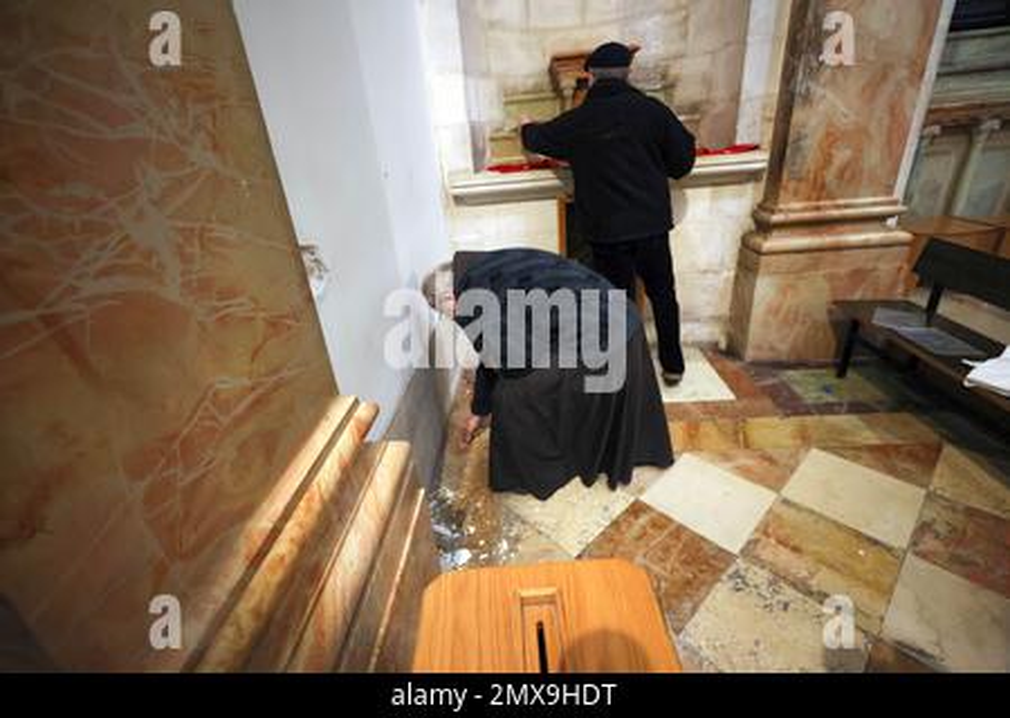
The stone ledge or the white paper on bench @ column 939, row 342, farther from camera? Answer in a sentence.
Comparing the stone ledge with the white paper on bench @ column 939, row 342, the object at greater depth is the stone ledge.

Find the true width of the standing man in dark jacket @ column 625, row 187. I need it in feet. Answer in a sentence.
The standing man in dark jacket @ column 625, row 187 is roughly 1.9 feet across.

Which is at a greater distance from the camera, the wooden table or the black trousers? Answer in a sentence.
Between the black trousers and the wooden table, the one that lies farther from the camera is the black trousers.

